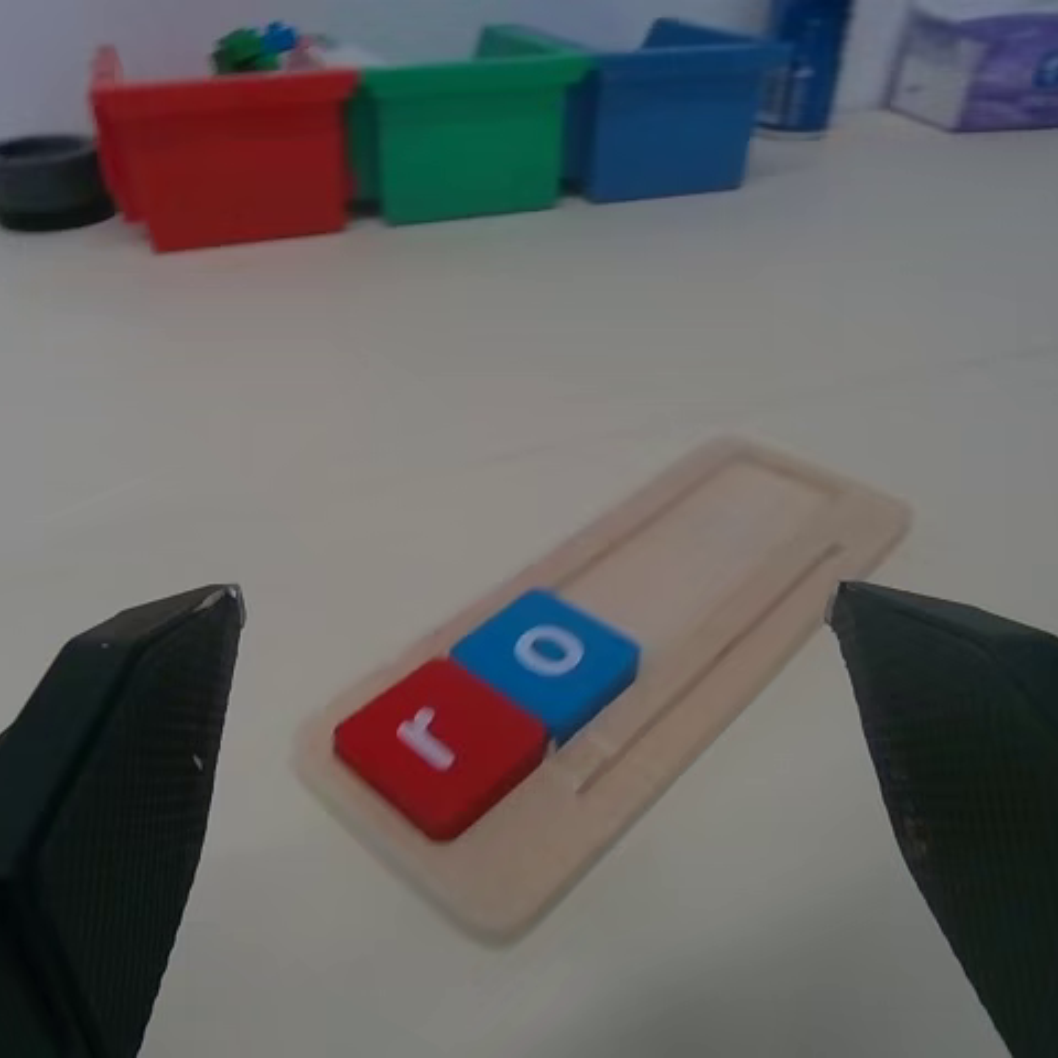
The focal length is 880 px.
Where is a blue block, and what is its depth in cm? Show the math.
Location: (543, 651)
Opposite edges: (499, 615), (607, 702)
Span in pixels = √((607 − 499)² + (702 − 615)²) = 139 px
Real span ≈ 3.4 cm
Depth = focal length × real span / span in pixels = 880 × 3.4 / 139 = 21.5 cm
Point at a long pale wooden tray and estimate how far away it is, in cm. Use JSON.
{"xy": [719, 563], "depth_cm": 24.0}
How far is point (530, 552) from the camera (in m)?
0.24
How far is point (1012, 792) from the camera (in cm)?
7.1
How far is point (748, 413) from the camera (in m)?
0.31
